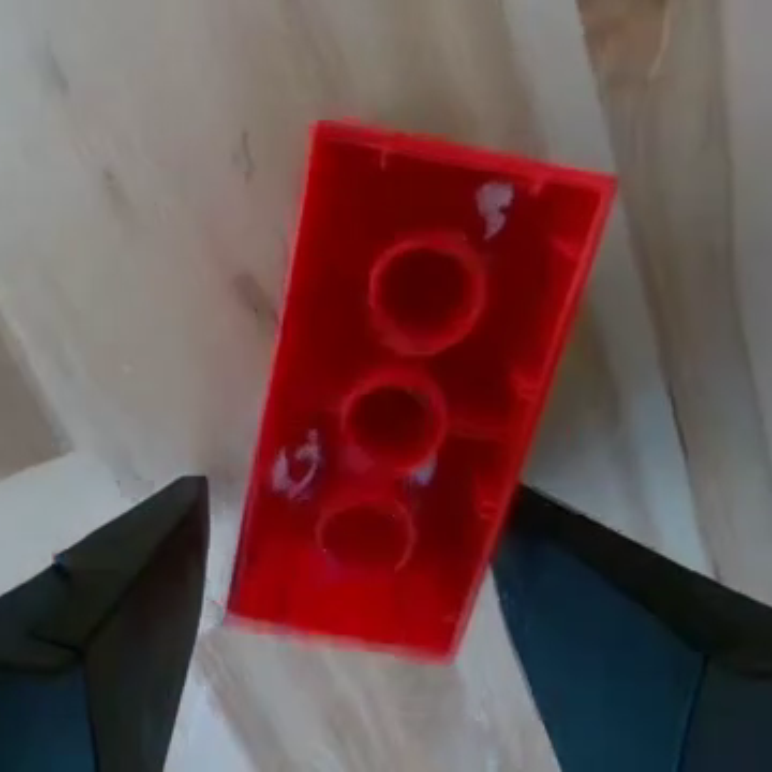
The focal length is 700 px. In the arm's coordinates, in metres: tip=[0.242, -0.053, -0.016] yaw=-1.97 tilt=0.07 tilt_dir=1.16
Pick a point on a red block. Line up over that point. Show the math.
Red block: pixel (421, 483)
Going straight down, the gripper lands at: (361, 513)
Gap right in the image: about 0.007 m
Gap up in the image: about 0.015 m
Image right, in the arm's axes = (cos(yaw), sin(yaw)) = (cos(-1.97), sin(-1.97)) = (-0.389, -0.921)
Image up, in the arm's axes = (-sin(yaw), cos(yaw)) = (0.921, -0.389)
Move = gap right * image right + gap up * image up = 0.007 * (-0.389, -0.921) + 0.015 * (0.921, -0.389) = (0.011, -0.012) m
New position = tip + move = (0.242, -0.053) + (0.011, -0.012) = (0.253, -0.065) m
Distance to move = sqrt(0.011^2 + (-0.012)^2) = 0.016 m
Lined up already (within 0.02 m)? 0.016 < 0.02, so yes
